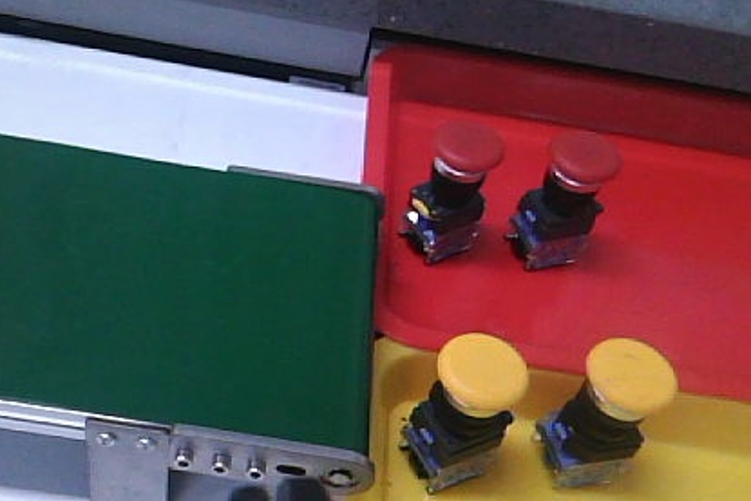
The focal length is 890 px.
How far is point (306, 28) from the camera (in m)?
0.58
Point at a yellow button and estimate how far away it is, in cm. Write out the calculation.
Position in the image: (484, 375)
Endpoints: (443, 386), (522, 359)
Size in the image = √((522 − 443)² + (386 − 359)²) = 83 px
Actual size ≈ 3.6 cm
Distance = focal length × actual size ÷ size in the image = 890 × 3.6 ÷ 83 = 38.6 cm
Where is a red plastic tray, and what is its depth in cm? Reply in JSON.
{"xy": [717, 259], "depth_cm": 53.0}
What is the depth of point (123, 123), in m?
0.56
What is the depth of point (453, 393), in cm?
35.9
